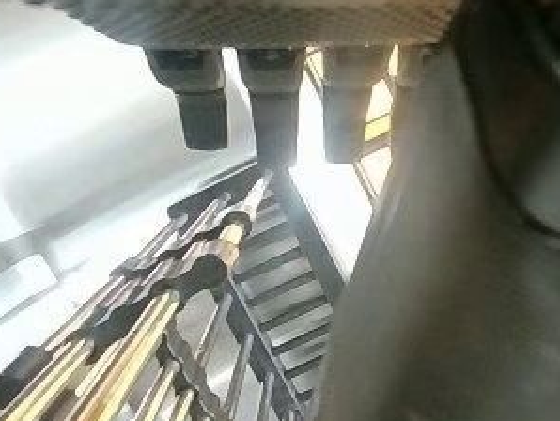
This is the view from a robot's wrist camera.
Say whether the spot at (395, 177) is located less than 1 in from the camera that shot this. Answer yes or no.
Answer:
No.
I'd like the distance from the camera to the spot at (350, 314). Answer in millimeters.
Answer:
It's 77 mm away.
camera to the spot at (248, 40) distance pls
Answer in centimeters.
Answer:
Looks like 8.5 cm.
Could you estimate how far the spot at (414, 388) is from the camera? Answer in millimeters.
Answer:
About 66 mm.
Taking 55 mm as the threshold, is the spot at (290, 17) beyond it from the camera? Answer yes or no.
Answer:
Yes.
